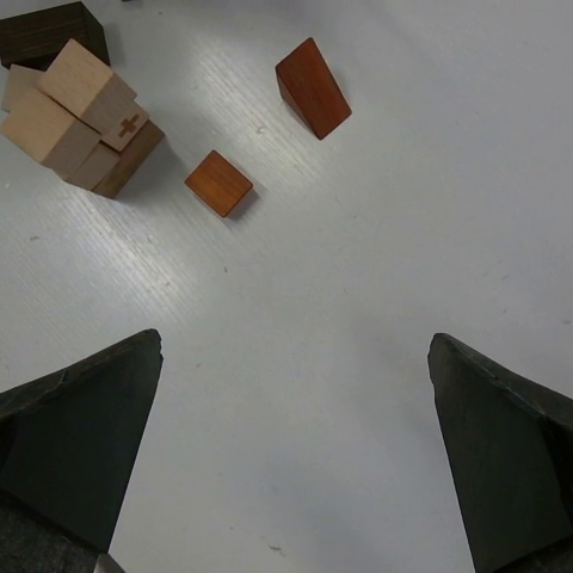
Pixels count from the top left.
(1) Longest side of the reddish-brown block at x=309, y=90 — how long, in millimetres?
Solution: 57mm.
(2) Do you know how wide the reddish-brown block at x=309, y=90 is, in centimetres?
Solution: 3cm.
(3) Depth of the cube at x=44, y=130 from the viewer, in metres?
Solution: 0.24m.
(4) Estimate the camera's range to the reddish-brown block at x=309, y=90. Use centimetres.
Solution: 30cm.
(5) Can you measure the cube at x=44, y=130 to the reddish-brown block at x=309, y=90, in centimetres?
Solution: 15cm.
